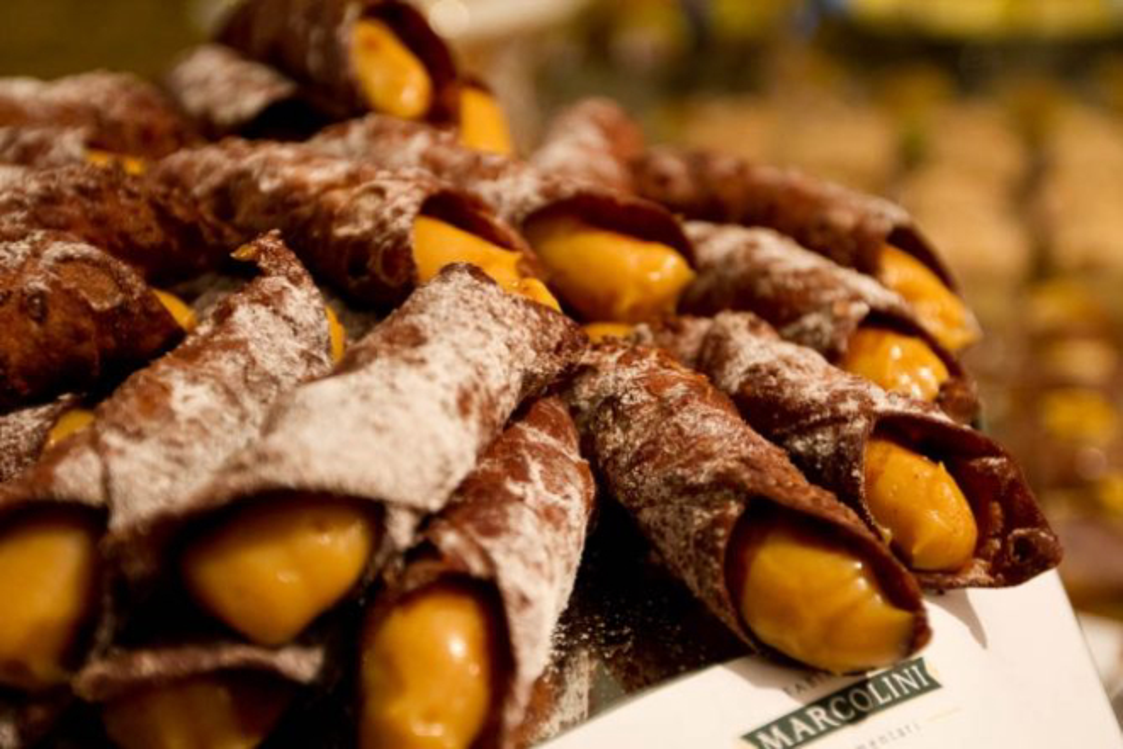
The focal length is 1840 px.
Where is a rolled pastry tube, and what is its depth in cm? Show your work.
Pixel: (882, 456)
Endpoints: (682, 323), (1049, 568)
Span in the image = sqrt((1049 - 682)**2 + (568 - 323)**2) = 441 px
Physical span ~ 9.8 cm
Depth = focal length * physical span / span in the image = 1840 * 9.8 / 441 = 40.9 cm
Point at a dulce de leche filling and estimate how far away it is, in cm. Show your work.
Pixel: (814, 596)
Endpoints: (734, 537), (899, 658)
Span in the image = sqrt((899 - 734)**2 + (658 - 537)**2) = 205 px
Physical span ~ 4.2 cm
Depth = focal length * physical span / span in the image = 1840 * 4.2 / 205 = 37.7 cm
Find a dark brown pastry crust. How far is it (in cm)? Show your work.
Pixel: (401, 408)
Endpoints: (153, 534), (558, 313)
Span in the image = sqrt((558 - 153)**2 + (534 - 313)**2) = 461 px
Physical span ~ 9.0 cm
Depth = focal length * physical span / span in the image = 1840 * 9.0 / 461 = 35.9 cm
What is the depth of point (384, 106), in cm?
52.2
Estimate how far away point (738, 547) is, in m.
0.384
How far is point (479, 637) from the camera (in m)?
0.352
